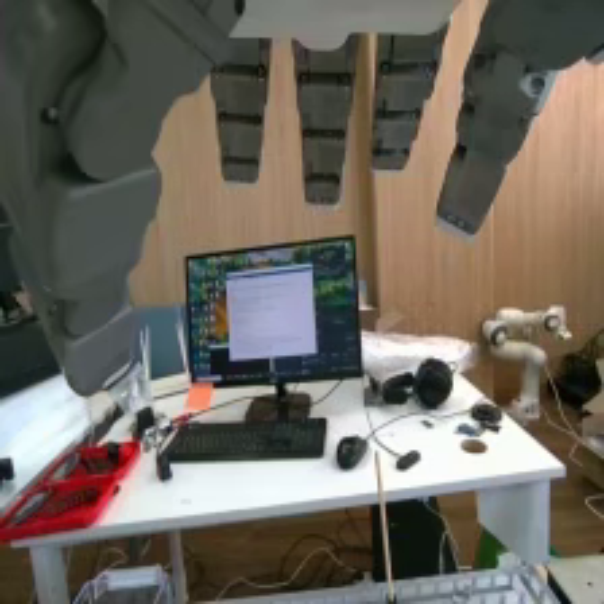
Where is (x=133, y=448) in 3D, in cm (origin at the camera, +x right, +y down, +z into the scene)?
(-47.0, 30.4, 100.1)

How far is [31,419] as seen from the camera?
1.112 m

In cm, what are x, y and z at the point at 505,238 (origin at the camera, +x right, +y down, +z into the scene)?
(148.8, -34.9, 273.8)

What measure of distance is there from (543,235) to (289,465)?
270.1 cm

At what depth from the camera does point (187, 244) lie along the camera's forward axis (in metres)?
2.775

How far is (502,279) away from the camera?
108.79 inches

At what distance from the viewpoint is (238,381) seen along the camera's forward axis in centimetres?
115.3

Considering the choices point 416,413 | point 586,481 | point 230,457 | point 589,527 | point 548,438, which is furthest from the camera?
point 548,438

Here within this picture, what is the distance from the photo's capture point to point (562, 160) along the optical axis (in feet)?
8.910

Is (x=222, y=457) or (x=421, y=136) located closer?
(x=222, y=457)

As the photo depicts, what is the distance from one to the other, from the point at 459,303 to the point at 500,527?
6.590 feet

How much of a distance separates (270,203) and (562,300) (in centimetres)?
230.7

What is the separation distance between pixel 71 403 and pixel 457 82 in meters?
2.670

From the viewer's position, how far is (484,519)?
853mm

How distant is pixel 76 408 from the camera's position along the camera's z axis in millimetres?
1279

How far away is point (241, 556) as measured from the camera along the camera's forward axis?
70.40 inches

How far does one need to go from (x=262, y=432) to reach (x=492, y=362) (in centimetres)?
230.0

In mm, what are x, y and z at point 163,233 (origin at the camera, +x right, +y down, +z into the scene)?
(-1068, -381, 2759)

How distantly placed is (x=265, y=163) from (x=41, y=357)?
1905mm

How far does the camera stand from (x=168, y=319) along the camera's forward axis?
2.591 metres

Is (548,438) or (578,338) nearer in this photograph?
(548,438)

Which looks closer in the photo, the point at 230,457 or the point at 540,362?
the point at 230,457

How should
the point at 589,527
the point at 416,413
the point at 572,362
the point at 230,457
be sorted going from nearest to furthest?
the point at 230,457 → the point at 416,413 → the point at 589,527 → the point at 572,362
